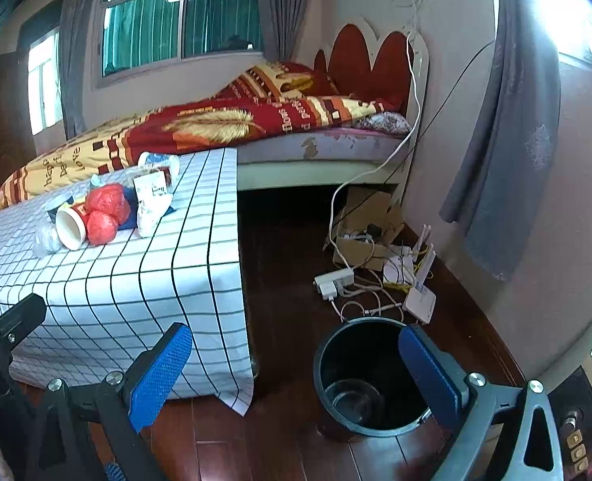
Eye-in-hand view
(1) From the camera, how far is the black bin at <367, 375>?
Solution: 54.6 centimeters
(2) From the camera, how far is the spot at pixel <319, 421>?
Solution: 46.3 centimeters
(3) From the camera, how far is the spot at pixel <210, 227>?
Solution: 33.7 centimeters
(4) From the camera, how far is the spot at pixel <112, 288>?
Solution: 24.8 centimeters
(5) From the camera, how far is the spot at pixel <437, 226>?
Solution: 87.8 centimeters
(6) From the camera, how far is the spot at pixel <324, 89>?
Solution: 134.9 centimeters
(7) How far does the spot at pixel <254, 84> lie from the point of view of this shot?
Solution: 141.7 centimeters
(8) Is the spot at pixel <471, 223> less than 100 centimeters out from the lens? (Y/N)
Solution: Y
